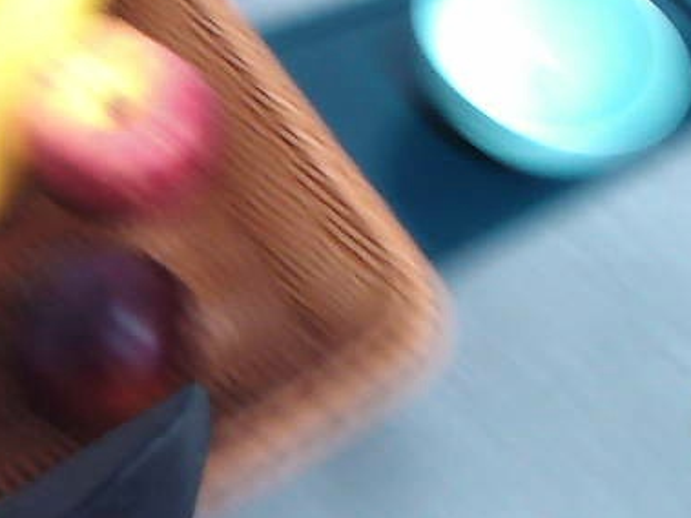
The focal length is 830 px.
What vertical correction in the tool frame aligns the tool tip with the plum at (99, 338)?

Down: 5.9 cm

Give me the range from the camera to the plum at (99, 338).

26.0 cm

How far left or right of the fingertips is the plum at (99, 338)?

Left: 11.3 cm

